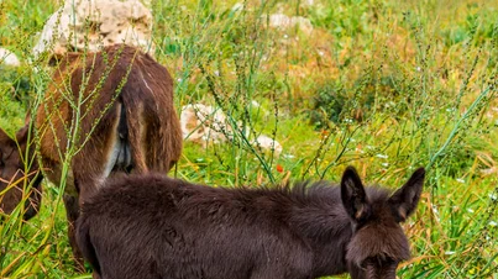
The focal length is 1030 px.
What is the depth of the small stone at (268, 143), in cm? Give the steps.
Edge pixels: (255, 139), (282, 151)
Actual size ≈ 29.8 cm
Apparent size = √((282 − 255)² + (151 − 139)²) = 30 px
Distance = focal length × actual size / apparent size = 1030 × 29.8 / 30 = 1023.1 cm
